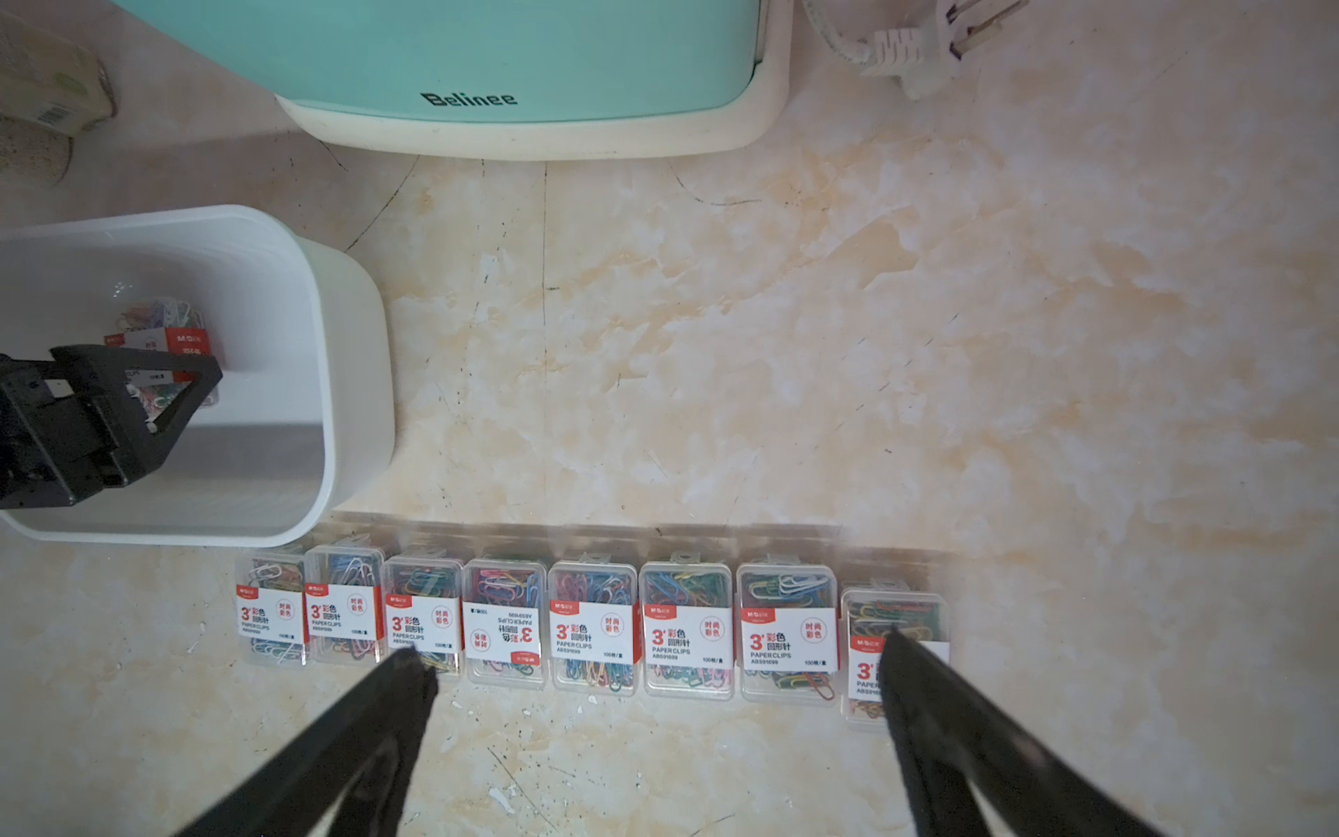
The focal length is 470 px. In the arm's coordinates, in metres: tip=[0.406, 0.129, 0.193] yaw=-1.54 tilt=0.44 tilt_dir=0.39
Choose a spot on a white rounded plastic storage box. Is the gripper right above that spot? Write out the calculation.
White rounded plastic storage box: pixel (276, 455)
Where the gripper would land: (708, 481)
Gap right in the image ≈ -0.290 m
Gap up in the image ≈ 0.006 m
Image right, in the arm's axes = (cos(yaw), sin(yaw)) = (cos(-1.54), sin(-1.54)) = (0.031, -1.000)
Image up, in the arm's axes = (-sin(yaw), cos(yaw)) = (1.000, 0.031)
Move = gap right × image right + gap up × image up = -0.290 × (0.031, -1.000) + 0.006 × (1.000, 0.031) = (-0.003, 0.290) m
Target = tip + move = (0.406, 0.129) + (-0.003, 0.290) = (0.403, 0.419) m
Length of the move = √((-0.003)² + 0.290²) = 0.290 m
Lined up (within 0.02 m)? 0.290 ≥ 0.02, so no
